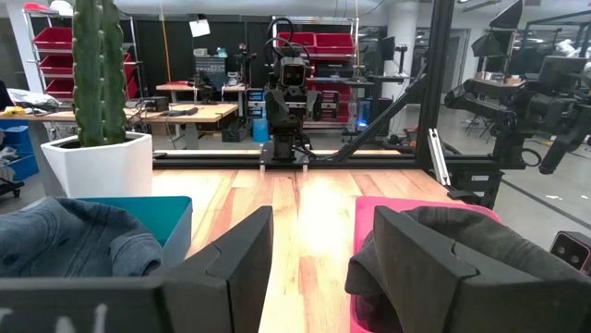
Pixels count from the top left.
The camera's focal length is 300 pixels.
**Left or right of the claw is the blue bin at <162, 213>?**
Left.

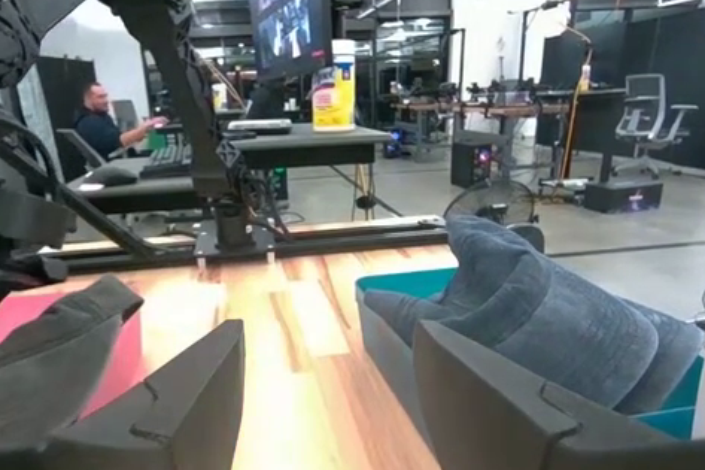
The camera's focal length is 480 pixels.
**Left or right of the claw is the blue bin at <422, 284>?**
Right.

